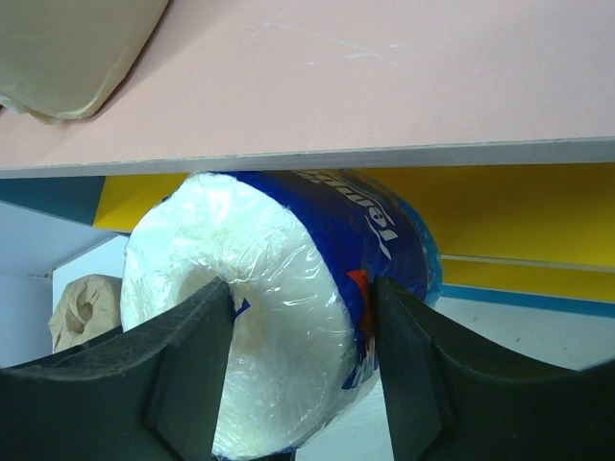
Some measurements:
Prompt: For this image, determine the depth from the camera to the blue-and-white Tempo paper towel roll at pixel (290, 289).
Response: Looks like 4.9 in.

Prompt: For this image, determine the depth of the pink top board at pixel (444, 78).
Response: Looks like 3.9 in.

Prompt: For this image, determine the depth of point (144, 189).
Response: Looks like 13.8 in.

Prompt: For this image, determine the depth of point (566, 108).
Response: Looks like 3.3 in.

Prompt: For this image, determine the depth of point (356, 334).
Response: Looks like 4.8 in.

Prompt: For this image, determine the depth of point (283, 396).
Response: Looks like 5.1 in.

